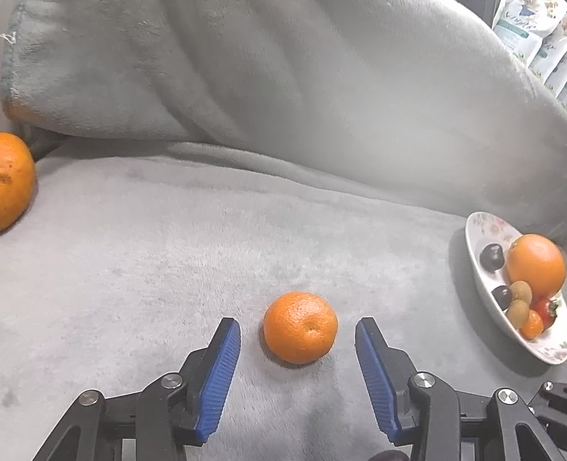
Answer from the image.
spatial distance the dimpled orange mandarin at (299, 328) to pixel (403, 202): 203 mm
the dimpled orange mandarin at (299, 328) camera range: 129 mm
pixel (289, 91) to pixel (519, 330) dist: 289 mm
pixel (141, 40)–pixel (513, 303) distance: 368 mm
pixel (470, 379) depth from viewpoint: 154 mm
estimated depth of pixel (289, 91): 195 mm
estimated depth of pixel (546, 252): 200 mm
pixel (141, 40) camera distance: 160 mm
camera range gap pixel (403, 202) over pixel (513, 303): 87 mm
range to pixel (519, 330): 195 mm
